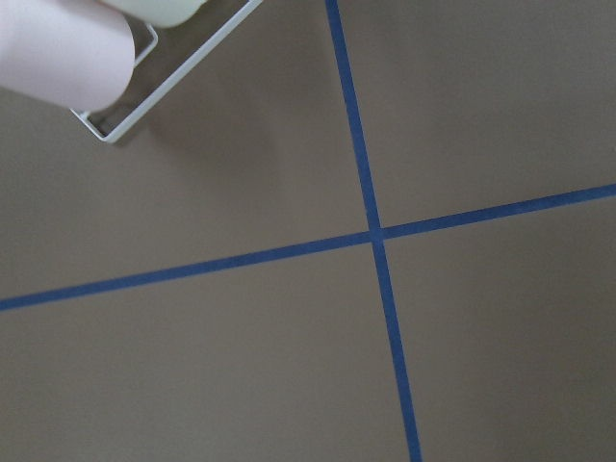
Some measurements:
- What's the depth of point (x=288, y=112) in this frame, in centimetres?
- 37.2 centimetres
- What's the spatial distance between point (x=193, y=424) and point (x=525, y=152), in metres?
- 0.361 metres
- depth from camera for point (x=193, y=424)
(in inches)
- 15.1 inches
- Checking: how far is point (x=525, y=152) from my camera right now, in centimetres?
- 36.9 centimetres
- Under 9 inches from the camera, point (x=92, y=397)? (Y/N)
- N
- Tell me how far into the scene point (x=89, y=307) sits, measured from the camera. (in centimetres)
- 38.1 centimetres
